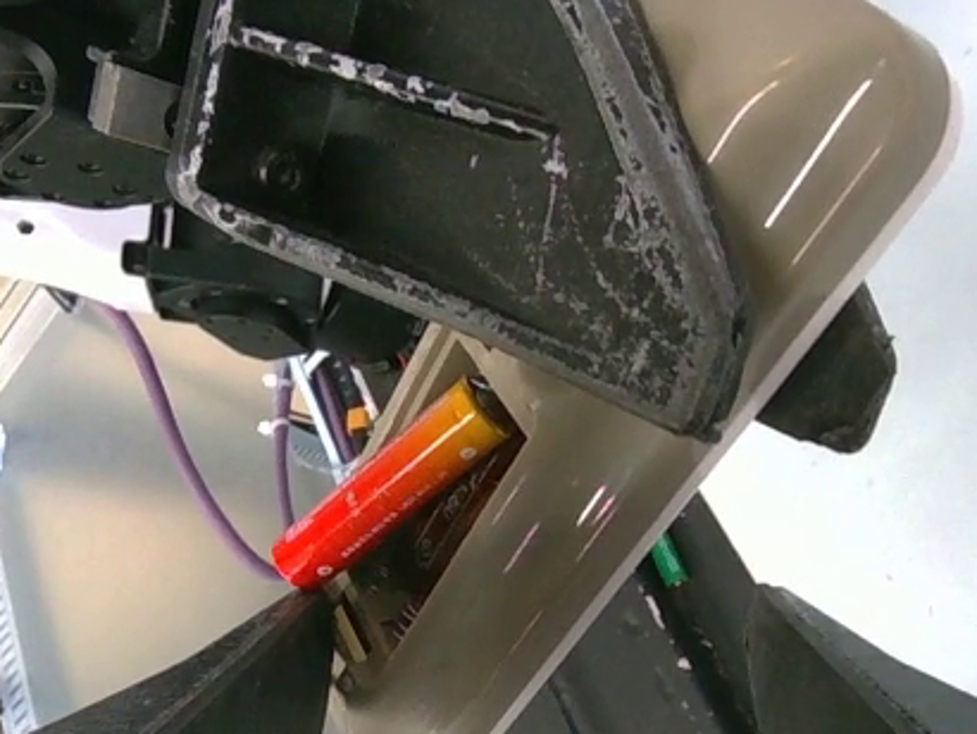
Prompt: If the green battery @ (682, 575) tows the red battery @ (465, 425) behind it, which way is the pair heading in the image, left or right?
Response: Right.

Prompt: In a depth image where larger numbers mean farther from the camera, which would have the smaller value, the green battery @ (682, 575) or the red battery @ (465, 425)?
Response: The red battery.

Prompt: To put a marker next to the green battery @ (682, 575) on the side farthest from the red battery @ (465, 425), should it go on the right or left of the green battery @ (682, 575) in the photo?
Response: Right.

